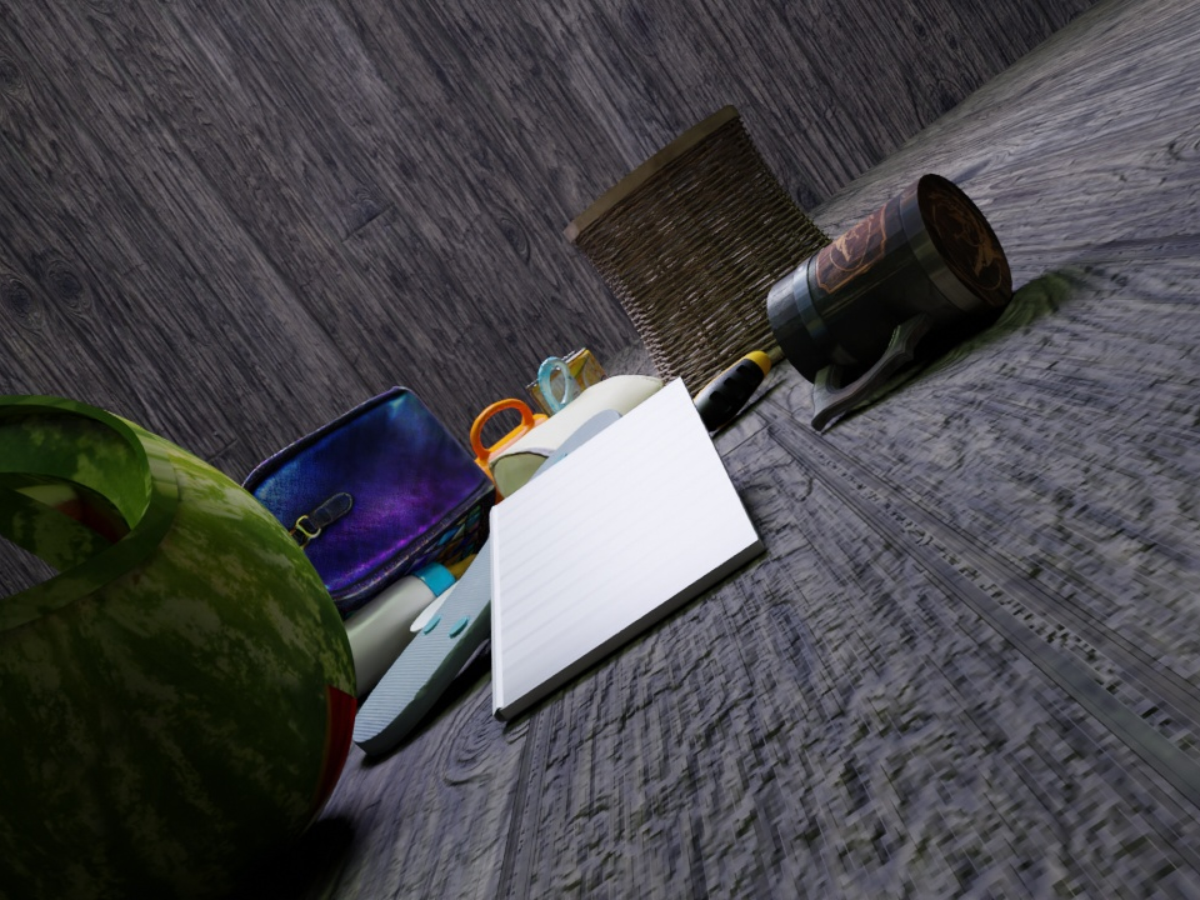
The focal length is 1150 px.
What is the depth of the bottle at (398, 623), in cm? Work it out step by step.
Edges: (471, 555), (358, 697)
Real size ≈ 13.3 cm
Size in pixels = √((471 - 358)² + (697 - 555)²) = 181 px
Depth = focal length × real size / size in pixels = 1150 × 13.3 / 181 = 84.5 cm
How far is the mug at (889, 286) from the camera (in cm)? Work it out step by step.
Edges: (785, 357), (990, 224)
Real size ≈ 13.3 cm
Size in pixels = √((990 - 785)² + (357 - 224)²) = 244 px
Depth = focal length × real size / size in pixels = 1150 × 13.3 / 244 = 62.7 cm
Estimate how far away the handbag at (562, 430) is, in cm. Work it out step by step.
Edges: (496, 488), (655, 377)
Real size ≈ 14.8 cm
Size in pixels = √((655 - 496)² + (488 - 377)²) = 194 px
Depth = focal length × real size / size in pixels = 1150 × 14.8 / 194 = 87.7 cm
